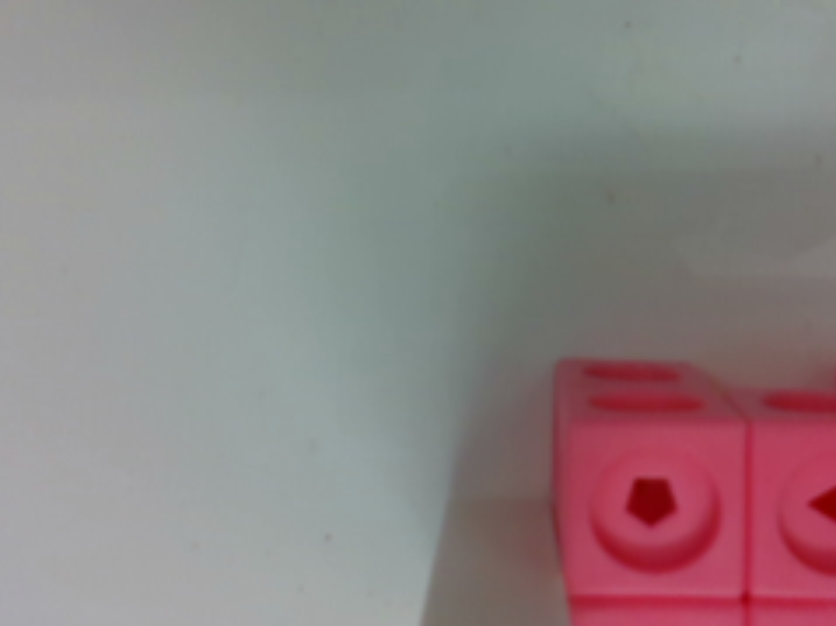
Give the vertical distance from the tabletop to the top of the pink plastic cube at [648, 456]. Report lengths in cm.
about 3.5 cm
